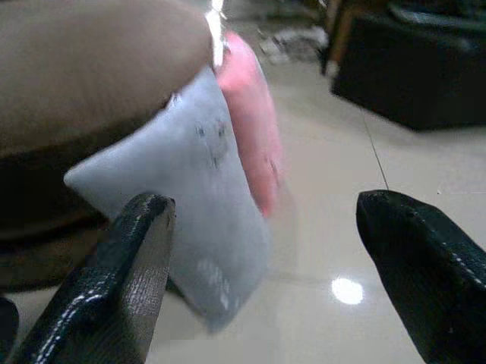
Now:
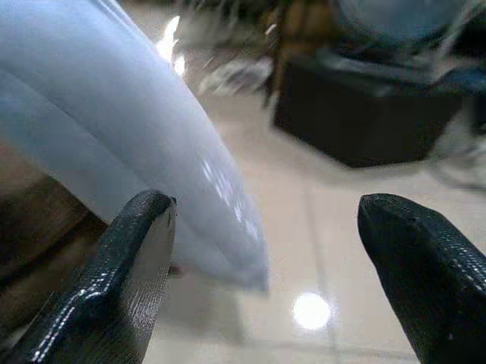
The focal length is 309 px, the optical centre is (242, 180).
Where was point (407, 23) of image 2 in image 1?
out of view
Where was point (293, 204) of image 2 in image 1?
[362, 163]
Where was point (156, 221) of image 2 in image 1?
on the gripper
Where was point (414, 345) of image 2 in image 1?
on the gripper
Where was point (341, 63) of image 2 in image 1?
[417, 16]
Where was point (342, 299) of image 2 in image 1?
hidden
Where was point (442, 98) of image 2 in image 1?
out of view
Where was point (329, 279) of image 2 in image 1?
hidden
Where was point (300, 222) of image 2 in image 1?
[371, 180]
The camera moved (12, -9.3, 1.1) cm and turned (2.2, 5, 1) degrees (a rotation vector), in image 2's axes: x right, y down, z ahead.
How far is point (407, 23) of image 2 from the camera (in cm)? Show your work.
In image 1: out of view, so can't triangulate
Estimated depth ≈ 91.5 cm
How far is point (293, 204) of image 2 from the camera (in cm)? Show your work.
In image 1: (362, 163)
Lens distortion: small
Without the rotation = (362, 163) rotated by (-2.2, -5, -1) degrees = (332, 173)
Disparity in x = 332 - 293 = 39 px
Pixels from centre = 332 - 242 = 90 px
Depth = (focal length * move right - pixels from centre * move ahead) / disparity = (309 * 12 - 90 * 1.1) / 39 = (3708 - 99) / 39 = 3609 / 39 = 92.5 cm
